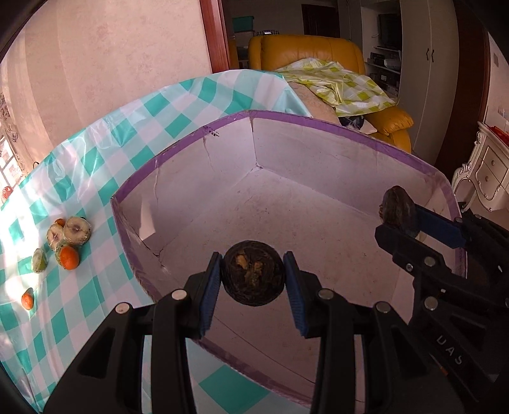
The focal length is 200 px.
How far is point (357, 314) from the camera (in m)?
0.068
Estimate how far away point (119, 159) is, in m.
0.390
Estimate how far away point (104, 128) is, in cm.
35.8
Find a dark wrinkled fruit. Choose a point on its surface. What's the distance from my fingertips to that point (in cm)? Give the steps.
Where the fingertips would meet: at (253, 260), depth ≈ 13.1 cm
Dark wrinkled fruit: at (253, 272), depth ≈ 10.2 cm
Forward = object depth - fingertip depth = 10.2 - 13.1 = -2.9 cm
Right of the fingertips ≈ 0.0 cm
Down from the fingertips ≈ -0.1 cm
Distance = √(forward² + right² + down²) = √((-2.9)² + 0.0² + (-0.1)²) = 2.9 cm
